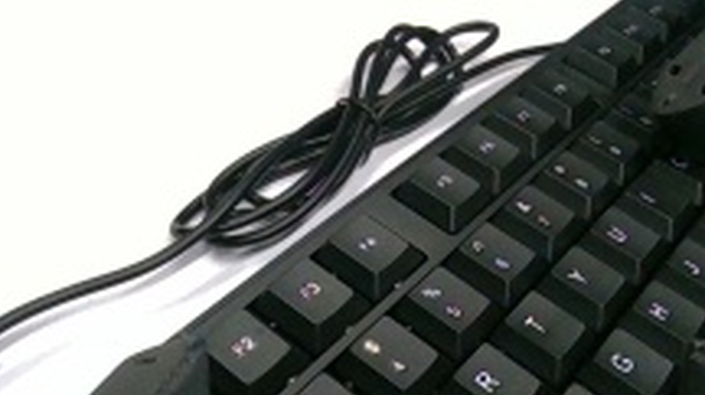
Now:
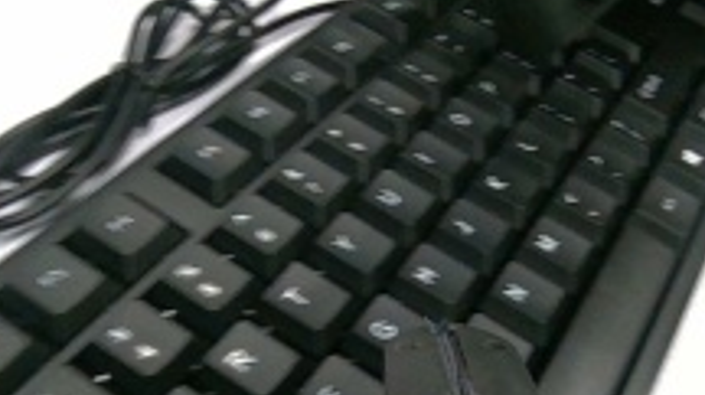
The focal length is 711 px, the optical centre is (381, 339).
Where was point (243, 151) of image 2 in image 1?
[473, 182]
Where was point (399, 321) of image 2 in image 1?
[636, 356]
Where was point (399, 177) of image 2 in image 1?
[625, 215]
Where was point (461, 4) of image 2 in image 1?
[666, 53]
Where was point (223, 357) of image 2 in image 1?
[472, 377]
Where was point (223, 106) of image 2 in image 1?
[451, 138]
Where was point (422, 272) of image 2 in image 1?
[656, 309]
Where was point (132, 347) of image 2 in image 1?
[387, 360]
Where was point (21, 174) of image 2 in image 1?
[260, 195]
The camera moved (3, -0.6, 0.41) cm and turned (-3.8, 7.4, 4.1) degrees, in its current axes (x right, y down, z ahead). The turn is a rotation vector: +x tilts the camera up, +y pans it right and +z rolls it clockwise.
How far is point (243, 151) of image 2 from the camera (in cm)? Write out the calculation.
In image 1: (473, 182)
Lens distortion: small
With the camera's turn undone = (473, 182) rotated by (3.8, -7.4, -4.1) degrees = (368, 130)
Disparity in x = 368 - 243 = 125 px
Pixels from centre = 368 - 381 = -13 px
Depth = (focal length * move right - pixels from centre * move ahead) / disparity = (711 * 3 - (-13) * 0.41) / 125 = (2133 - (-5.33)) / 125 = 2138.33 / 125 = 17.1 cm
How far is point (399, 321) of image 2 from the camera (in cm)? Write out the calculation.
In image 1: (636, 356)
Lens distortion: small
With the camera's turn undone = (636, 356) rotated by (3.8, -7.4, -4.1) degrees = (536, 295)
Disparity in x = 536 - 399 = 137 px
Pixels from centre = 536 - 381 = 155 px
Depth = (focal length * move right - pixels from centre * move ahead) / disparity = (711 * 3 - 155 * 0.41) / 137 = (2133 - 63.55) / 137 = 2069.45 / 137 = 15.1 cm
